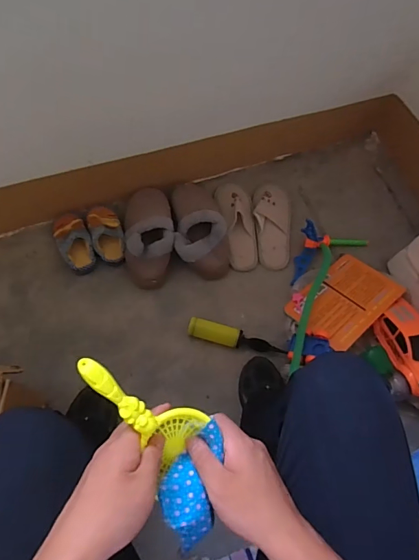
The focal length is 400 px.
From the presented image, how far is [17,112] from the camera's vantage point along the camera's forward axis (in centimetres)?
82.5

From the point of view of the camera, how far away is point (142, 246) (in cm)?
96.4

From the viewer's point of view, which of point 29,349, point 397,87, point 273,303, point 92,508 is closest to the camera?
point 92,508

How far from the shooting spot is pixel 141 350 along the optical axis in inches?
36.23

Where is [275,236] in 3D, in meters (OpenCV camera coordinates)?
(0.176, -0.117, 1.061)

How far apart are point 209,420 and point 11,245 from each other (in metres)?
0.820

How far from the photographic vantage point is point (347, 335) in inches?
36.22

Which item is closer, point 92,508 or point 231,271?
point 92,508

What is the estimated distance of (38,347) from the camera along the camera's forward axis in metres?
0.895

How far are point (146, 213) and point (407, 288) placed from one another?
2.247 ft

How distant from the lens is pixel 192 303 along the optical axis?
3.223 ft

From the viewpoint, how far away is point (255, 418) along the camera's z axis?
2.613 ft

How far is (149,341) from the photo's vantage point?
3.050ft

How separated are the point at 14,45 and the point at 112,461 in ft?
2.496

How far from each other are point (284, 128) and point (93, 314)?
71.7 cm

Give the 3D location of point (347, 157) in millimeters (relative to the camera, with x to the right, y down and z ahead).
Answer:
(413, -365, 1185)

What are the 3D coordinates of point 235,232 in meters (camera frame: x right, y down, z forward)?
(0.068, -0.126, 1.043)

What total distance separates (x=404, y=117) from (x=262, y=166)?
41.6 cm

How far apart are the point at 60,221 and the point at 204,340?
0.475 meters

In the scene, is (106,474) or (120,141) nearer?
(106,474)

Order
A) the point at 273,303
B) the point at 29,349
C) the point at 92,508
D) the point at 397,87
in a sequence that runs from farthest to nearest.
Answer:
1. the point at 397,87
2. the point at 273,303
3. the point at 29,349
4. the point at 92,508

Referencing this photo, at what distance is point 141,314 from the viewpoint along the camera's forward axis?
94.5 cm
